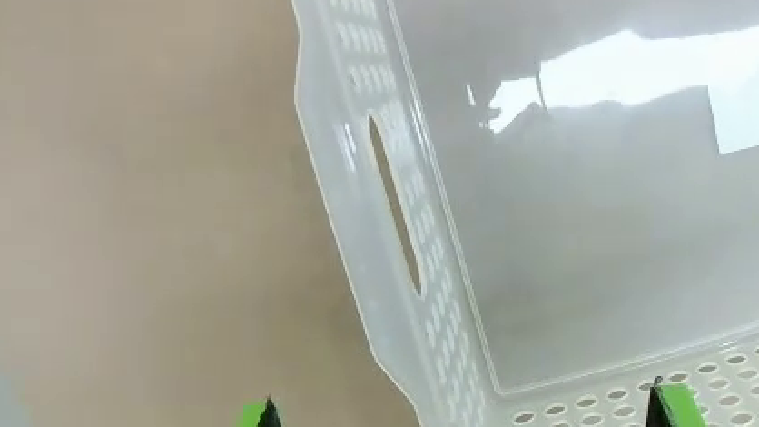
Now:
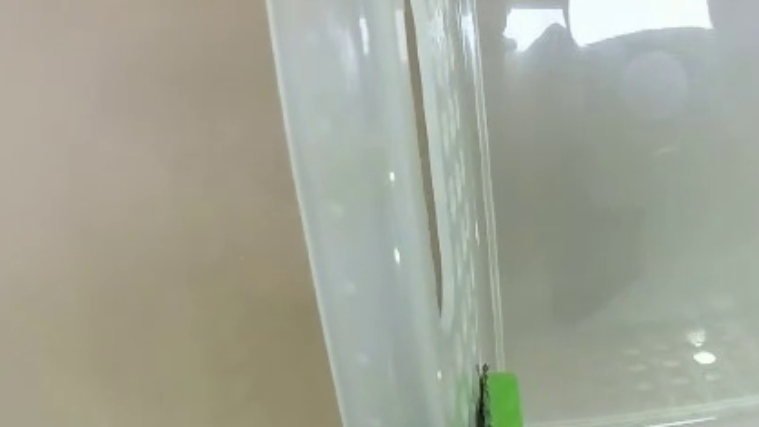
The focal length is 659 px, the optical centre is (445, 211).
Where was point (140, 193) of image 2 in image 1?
[755, 248]
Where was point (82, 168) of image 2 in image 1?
[701, 241]
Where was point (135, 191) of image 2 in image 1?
[751, 248]
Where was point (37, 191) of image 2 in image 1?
[645, 276]
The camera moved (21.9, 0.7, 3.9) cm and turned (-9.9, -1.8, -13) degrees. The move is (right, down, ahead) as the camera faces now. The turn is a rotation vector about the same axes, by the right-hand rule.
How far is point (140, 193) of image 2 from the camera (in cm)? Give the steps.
In image 1: (755, 248)
Lens distortion: too large to triangulate
Estimated depth ≈ 19.1 cm
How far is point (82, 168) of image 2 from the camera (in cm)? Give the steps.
In image 1: (701, 241)
Lens distortion: too large to triangulate
Estimated depth ≈ 19.1 cm
